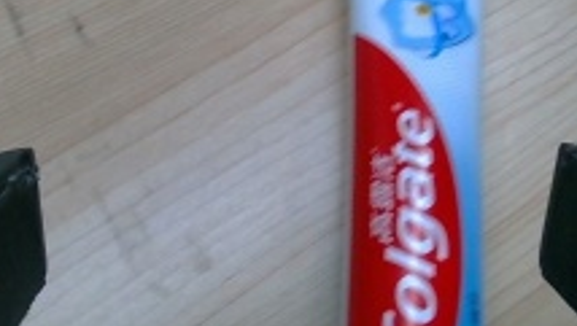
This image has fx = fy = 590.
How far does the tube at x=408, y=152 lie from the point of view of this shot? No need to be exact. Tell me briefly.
About 17 centimetres from the camera.
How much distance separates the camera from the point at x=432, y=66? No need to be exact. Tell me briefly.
18 centimetres, roughly.
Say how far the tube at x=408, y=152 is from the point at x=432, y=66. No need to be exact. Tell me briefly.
Best guess: 3 centimetres.
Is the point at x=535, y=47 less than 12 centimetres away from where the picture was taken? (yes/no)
No
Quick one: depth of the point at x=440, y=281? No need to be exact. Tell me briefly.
Close to 17 centimetres.
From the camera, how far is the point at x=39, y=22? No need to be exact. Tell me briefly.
22 centimetres.
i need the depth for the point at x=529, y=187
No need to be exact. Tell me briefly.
About 20 centimetres from the camera.
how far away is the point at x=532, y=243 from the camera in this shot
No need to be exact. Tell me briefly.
Close to 19 centimetres.
